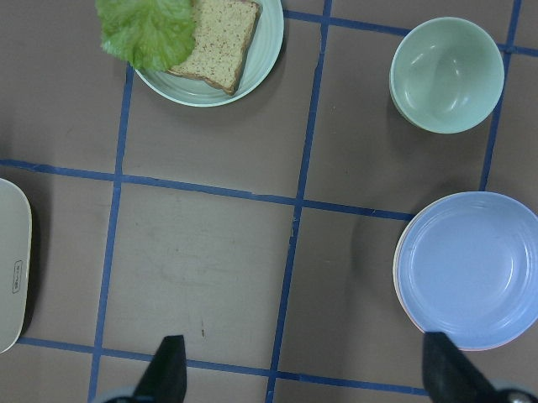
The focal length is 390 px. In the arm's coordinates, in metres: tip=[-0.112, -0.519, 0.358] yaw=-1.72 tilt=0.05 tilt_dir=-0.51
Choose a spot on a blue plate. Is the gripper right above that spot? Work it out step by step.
Blue plate: pixel (466, 258)
Where the gripper would land: (276, 228)
Offset right in the image ≈ 0.255 m
Offset up in the image ≈ -0.043 m
Image right, in the arm's axes = (cos(yaw), sin(yaw)) = (cos(-1.72), sin(-1.72)) = (-0.149, -0.989)
Image up, in the arm's axes = (-sin(yaw), cos(yaw)) = (0.989, -0.149)
Move = offset right × image right + offset up × image up = 0.255 × (-0.149, -0.989) + (-0.043) × (0.989, -0.149) = (-0.081, -0.246) m
New position = tip + move = (-0.112, -0.519) + (-0.081, -0.246) = (-0.193, -0.765) m
Distance to move = √((-0.081)² + (-0.246)²) = 0.259 m
Lined up (within 0.02 m)? 0.259 ≥ 0.02, so no
